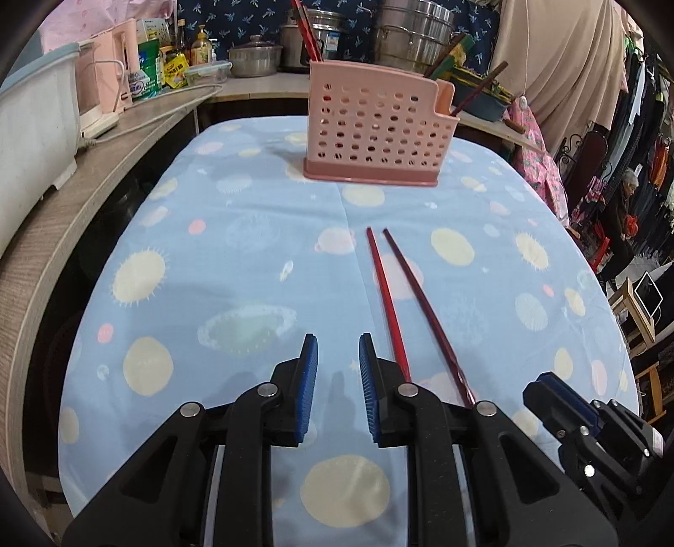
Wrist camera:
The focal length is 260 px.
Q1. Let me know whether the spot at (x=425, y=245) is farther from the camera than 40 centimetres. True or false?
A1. false

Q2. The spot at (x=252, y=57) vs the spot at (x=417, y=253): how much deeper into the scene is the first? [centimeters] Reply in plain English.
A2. About 32.3 centimetres.

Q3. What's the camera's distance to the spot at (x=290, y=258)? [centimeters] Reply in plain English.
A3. 22.0 centimetres from the camera.

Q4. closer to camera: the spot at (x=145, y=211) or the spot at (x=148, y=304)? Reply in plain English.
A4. Should be the spot at (x=148, y=304).

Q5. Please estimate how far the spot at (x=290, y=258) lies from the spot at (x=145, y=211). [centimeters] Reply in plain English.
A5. Around 20.3 centimetres.

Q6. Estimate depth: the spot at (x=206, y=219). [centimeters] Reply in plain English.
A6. 24.1 centimetres from the camera.

